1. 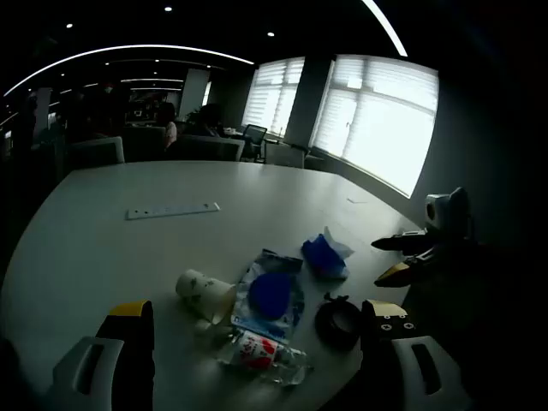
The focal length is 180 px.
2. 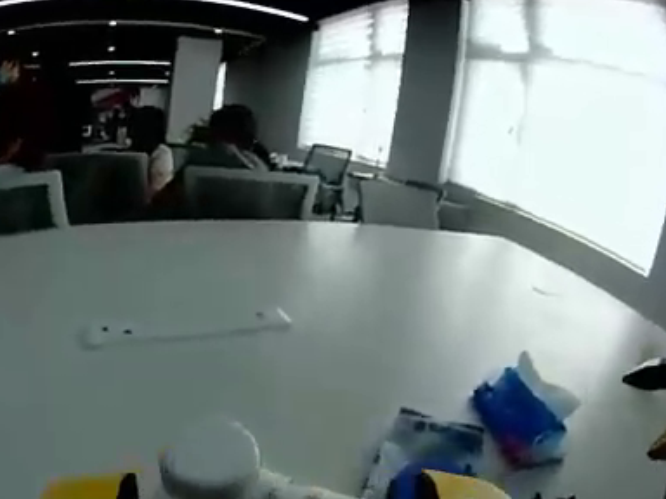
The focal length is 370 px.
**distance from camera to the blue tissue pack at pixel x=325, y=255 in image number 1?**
44.9 cm

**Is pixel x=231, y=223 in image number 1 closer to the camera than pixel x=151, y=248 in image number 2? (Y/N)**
Y

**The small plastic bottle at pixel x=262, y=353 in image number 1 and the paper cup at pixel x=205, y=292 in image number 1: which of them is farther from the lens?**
The paper cup

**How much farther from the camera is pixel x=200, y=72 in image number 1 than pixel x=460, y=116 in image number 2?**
102.1 cm

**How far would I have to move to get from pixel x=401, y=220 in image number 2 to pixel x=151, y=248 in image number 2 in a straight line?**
106.8 cm

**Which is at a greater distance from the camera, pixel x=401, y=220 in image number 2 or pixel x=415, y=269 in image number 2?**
Pixel x=401, y=220 in image number 2

